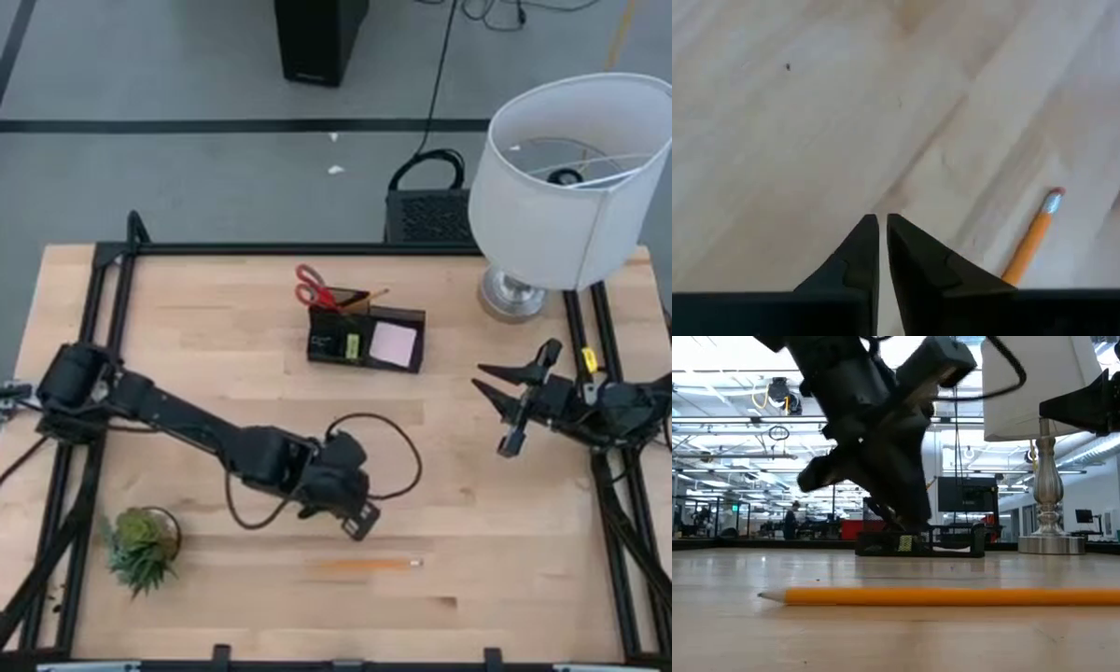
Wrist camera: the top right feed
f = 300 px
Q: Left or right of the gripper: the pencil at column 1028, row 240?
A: The pencil at column 1028, row 240? right.
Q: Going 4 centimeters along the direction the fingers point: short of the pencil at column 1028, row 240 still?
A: Yes
